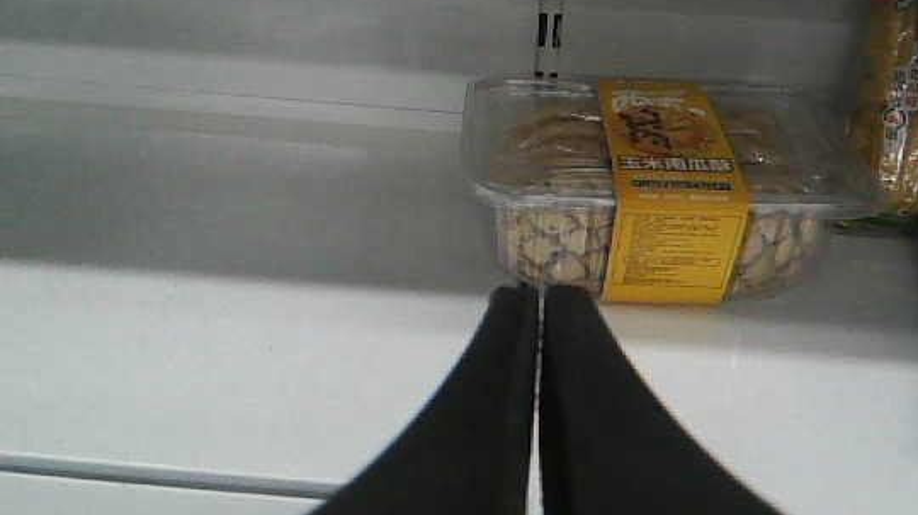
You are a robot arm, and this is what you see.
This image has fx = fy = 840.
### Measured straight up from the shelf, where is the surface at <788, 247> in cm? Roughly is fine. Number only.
5

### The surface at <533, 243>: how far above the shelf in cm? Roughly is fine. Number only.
4

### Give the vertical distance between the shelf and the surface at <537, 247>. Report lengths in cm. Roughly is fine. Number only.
4

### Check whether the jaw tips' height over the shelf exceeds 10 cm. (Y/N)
Y

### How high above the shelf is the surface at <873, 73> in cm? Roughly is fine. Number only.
10

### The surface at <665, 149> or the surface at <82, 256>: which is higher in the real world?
surface at <665, 149>

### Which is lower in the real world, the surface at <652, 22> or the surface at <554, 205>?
surface at <554, 205>

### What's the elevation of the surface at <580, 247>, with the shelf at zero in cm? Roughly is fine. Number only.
5

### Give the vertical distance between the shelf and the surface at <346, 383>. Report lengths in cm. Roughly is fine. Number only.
0

